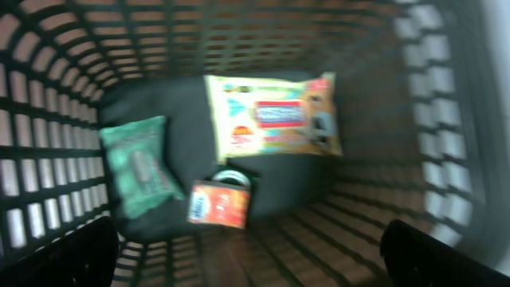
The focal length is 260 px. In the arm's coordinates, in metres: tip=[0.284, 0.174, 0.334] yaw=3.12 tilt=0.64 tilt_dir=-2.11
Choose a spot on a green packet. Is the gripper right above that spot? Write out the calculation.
Green packet: pixel (146, 183)
Where the gripper would land: (184, 183)
Error right in the picture: about -0.052 m
Error up in the picture: about 0.001 m
Picture right, in the arm's axes = (cos(yaw), sin(yaw)) = (cos(3.12), sin(3.12)) = (-1.000, 0.022)
Picture up, in the arm's axes = (-sin(yaw), cos(yaw)) = (-0.022, -1.000)
Move = error right * picture right + error up * picture up = -0.052 * (-1.000, 0.022) + 0.001 * (-0.022, -1.000) = (0.052, -0.002) m
Target = tip + move = (0.284, 0.174) + (0.052, -0.002) = (0.336, 0.172) m
Length of the move = sqrt(0.052^2 + (-0.002)^2) = 0.052 m
Lined up (within 0.02 m)? 0.052 >= 0.02, so no
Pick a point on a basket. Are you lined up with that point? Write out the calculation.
Basket: pixel (85, 48)
Where the gripper would land: (184, 183)
Error right in the picture: about -0.110 m
Error up in the picture: about 0.141 m
Picture right, in the arm's axes = (cos(yaw), sin(yaw)) = (cos(3.12), sin(3.12)) = (-1.000, 0.022)
Picture up, in the arm's axes = (-sin(yaw), cos(yaw)) = (-0.022, -1.000)
Move = error right * picture right + error up * picture up = -0.110 * (-1.000, 0.022) + 0.141 * (-0.022, -1.000) = (0.107, -0.143) m
Target = tip + move = (0.284, 0.174) + (0.107, -0.143) = (0.391, 0.031) m
Length of the move = sqrt(0.107^2 + (-0.143)^2) = 0.179 m
Lined up (within 0.02 m)? 0.179 >= 0.02, so no
